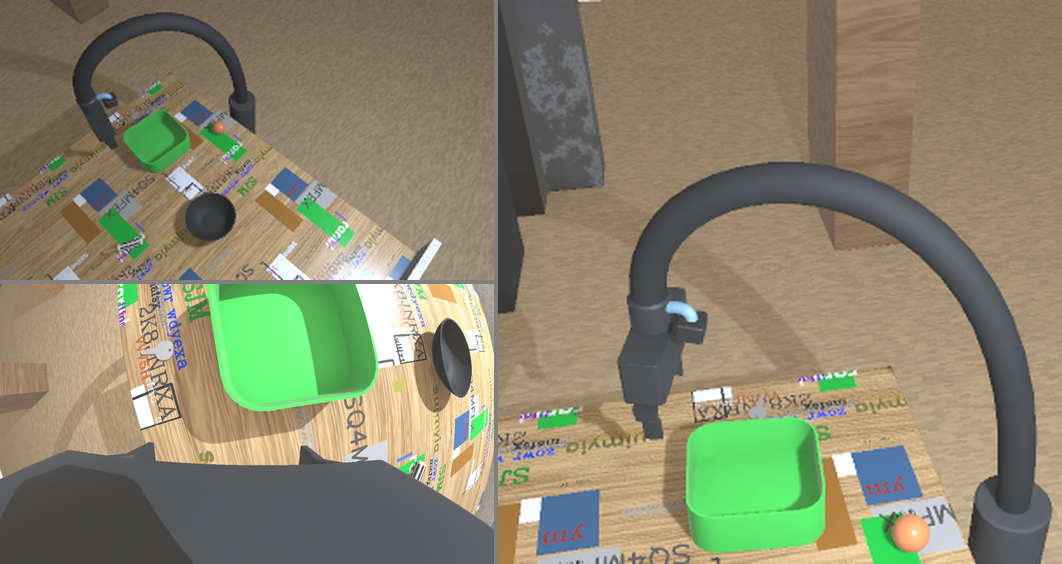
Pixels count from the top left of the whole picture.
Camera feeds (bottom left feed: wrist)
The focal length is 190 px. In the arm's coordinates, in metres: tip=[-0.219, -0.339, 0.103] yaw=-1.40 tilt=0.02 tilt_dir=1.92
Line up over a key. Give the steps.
Key: pixel (161, 350)
Spot straight below the gripper: (234, 432)
Offset right in the picture ≈ -0.093 m
Offset up in the picture ≈ 0.100 m
Picture right, in the arm's axes = (cos(yaw), sin(yaw)) = (cos(-1.40), sin(-1.40)) = (0.170, -0.985)
Picture up, in the arm's axes = (-sin(yaw), cos(yaw)) = (0.985, 0.170)
Move = offset right × picture right + offset up × picture up = -0.093 × (0.170, -0.985) + 0.100 × (0.985, 0.170) = (0.083, 0.109) m
New position = tip + move = (-0.219, -0.339) + (0.083, 0.109) = (-0.136, -0.230) m
Length of the move = √(0.083² + 0.109²) = 0.137 m
Already lined up (within 0.02 m)? 0.137 ≥ 0.02, so no
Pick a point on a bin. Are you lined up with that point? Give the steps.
Bin: pixel (291, 343)
Spot straight below the gripper: (234, 432)
Offset right in the picture ≈ 0.065 m
Offset up in the picture ≈ 0.106 m
Picture right, in the arm's axes = (cos(yaw), sin(yaw)) = (cos(-1.40), sin(-1.40)) = (0.170, -0.985)
Picture up, in the arm's axes = (-sin(yaw), cos(yaw)) = (0.985, 0.170)
Move = offset right × picture right + offset up × picture up = 0.065 × (0.170, -0.985) + 0.106 × (0.985, 0.170) = (0.115, -0.046) m
New position = tip + move = (-0.219, -0.339) + (0.115, -0.046) = (-0.104, -0.385) m
Length of the move = √(0.115² + (-0.046)²) = 0.124 m
Lined up (within 0.02 m)? 0.124 ≥ 0.02, so no
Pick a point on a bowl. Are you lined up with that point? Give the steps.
Bowl: pixel (447, 361)
Spot straight below the gripper: (234, 432)
Offset right in the picture ≈ 0.388 m
Offset up in the picture ≈ 0.137 m
Picture right, in the arm's axes = (cos(yaw), sin(yaw)) = (cos(-1.40), sin(-1.40)) = (0.170, -0.985)
Picture up, in the arm's axes = (-sin(yaw), cos(yaw)) = (0.985, 0.170)
Move = offset right × picture right + offset up × picture up = 0.388 × (0.170, -0.985) + 0.137 × (0.985, 0.170) = (0.201, -0.359) m
New position = tip + move = (-0.219, -0.339) + (0.201, -0.359) = (-0.018, -0.698) m
Length of the move = √(0.201² + (-0.359)²) = 0.411 m
Lined up (within 0.02 m)? 0.411 ≥ 0.02, so no
